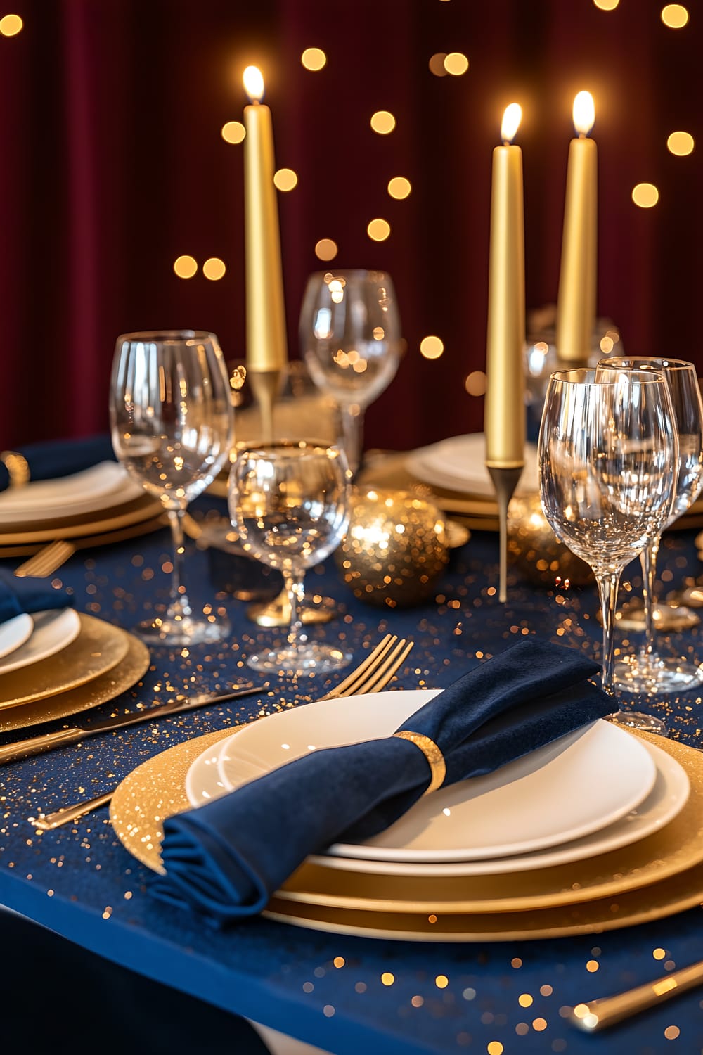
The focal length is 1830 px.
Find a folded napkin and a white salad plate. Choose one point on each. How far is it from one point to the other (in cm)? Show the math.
Folded napkin: pixel (371, 780), depth: about 86.4 cm
White salad plate: pixel (458, 807), depth: about 89.7 cm
Difference in the image plane: about 4.7 cm
Depth difference = 89.7 - 86.4 = 3.3 cm
Straight-line distance = sqrt(difference in the image plane^2 + depth difference^2) = sqrt(4.7^2 + 3.3^2) = 5.7 cm
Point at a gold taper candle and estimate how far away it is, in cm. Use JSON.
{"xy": [505, 330], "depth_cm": 125.0}
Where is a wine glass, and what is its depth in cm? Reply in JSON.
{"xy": [608, 480], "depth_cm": 101.7}
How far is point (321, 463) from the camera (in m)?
1.179
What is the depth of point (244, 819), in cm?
82.1
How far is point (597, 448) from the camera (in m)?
1.003
